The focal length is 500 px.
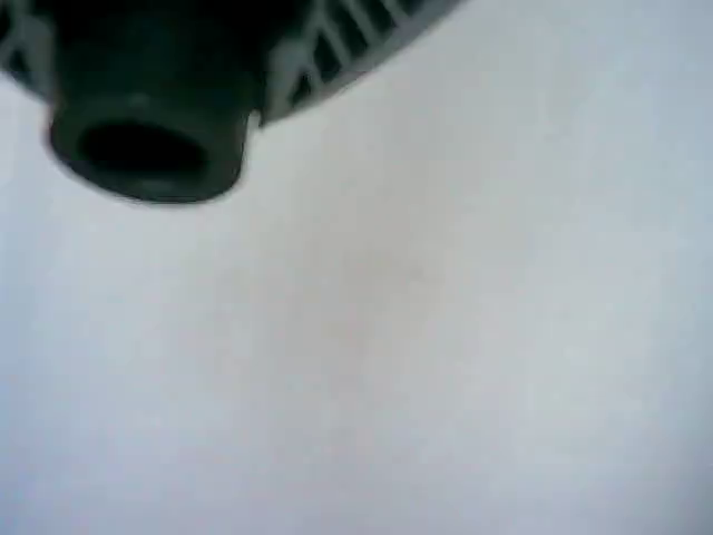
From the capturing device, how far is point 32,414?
0.312 metres

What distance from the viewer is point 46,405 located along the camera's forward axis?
1.026 ft

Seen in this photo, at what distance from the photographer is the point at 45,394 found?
0.315 meters

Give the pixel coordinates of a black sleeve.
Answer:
(146, 124)
